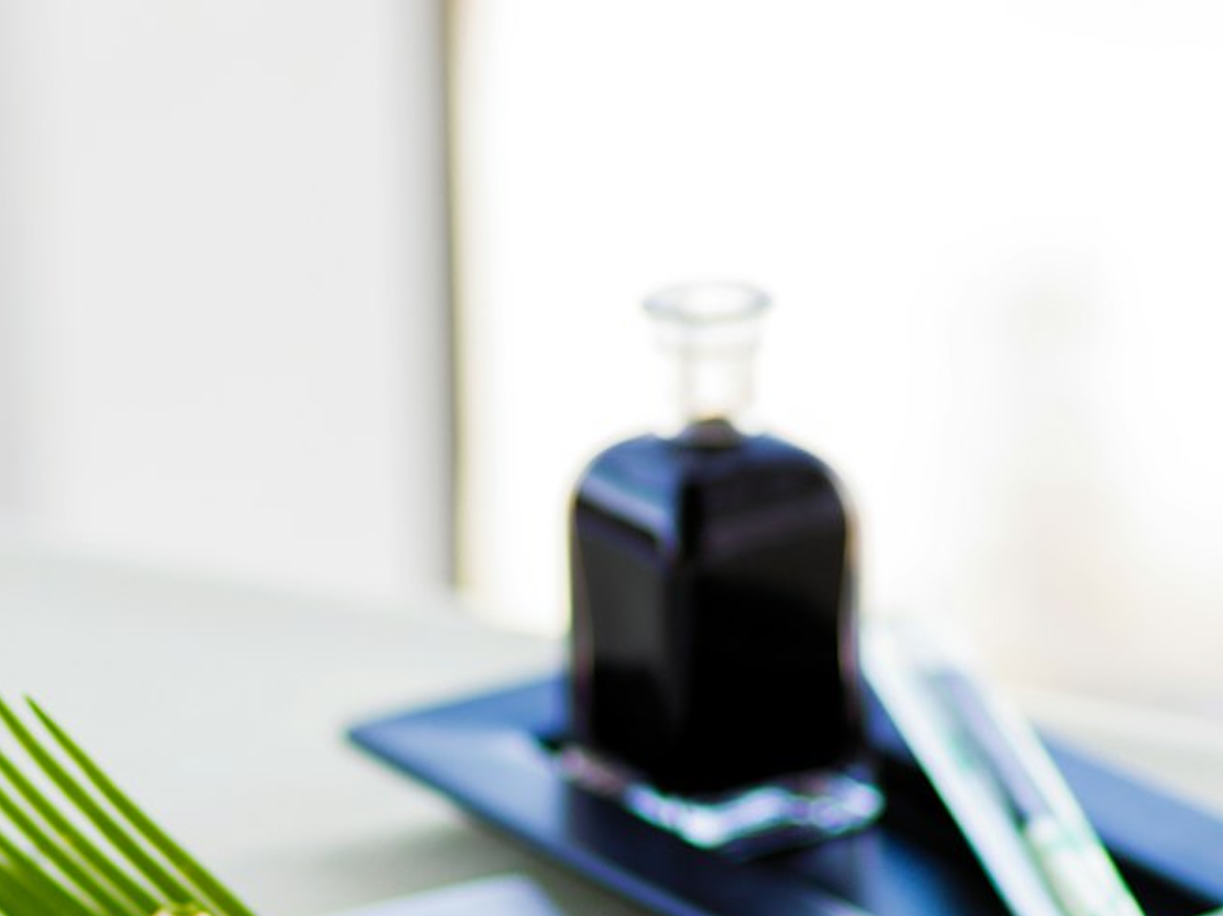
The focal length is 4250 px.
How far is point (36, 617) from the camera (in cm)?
110.9
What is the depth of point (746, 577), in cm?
89.8
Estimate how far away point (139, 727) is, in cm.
102.9
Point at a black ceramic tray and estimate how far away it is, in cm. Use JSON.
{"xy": [903, 879], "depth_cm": 89.8}
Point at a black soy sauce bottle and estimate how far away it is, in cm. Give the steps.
Location: (712, 579)
Opposite edges: (701, 283), (720, 793)
Size in pixels = √((720 − 701)² + (793 − 283)²) = 510 px
Real size ≈ 10.9 cm
Depth = focal length × real size ÷ size in pixels = 4250 × 10.9 ÷ 510 = 90.8 cm
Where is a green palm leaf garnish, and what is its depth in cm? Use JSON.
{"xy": [38, 890], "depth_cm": 83.2}
